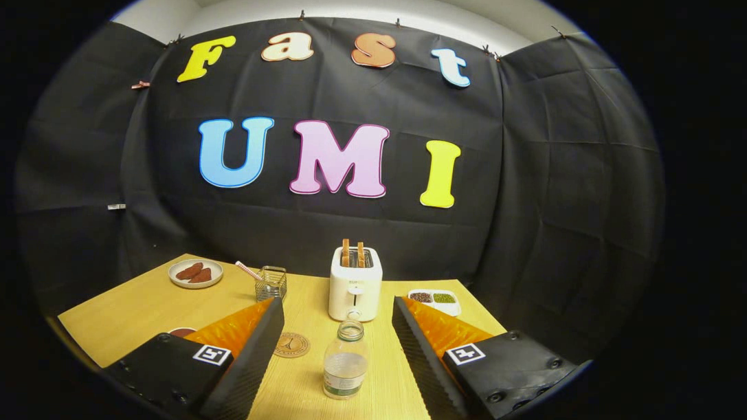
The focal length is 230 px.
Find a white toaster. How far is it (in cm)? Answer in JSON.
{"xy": [354, 281], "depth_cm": 47.3}
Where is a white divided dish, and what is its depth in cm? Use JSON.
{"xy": [449, 308], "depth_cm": 52.4}
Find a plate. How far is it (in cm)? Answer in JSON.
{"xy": [184, 264], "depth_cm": 65.5}
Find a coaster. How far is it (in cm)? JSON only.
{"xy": [294, 345], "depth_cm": 38.7}
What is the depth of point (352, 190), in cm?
80.4
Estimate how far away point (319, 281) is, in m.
0.75
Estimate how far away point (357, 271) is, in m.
0.49
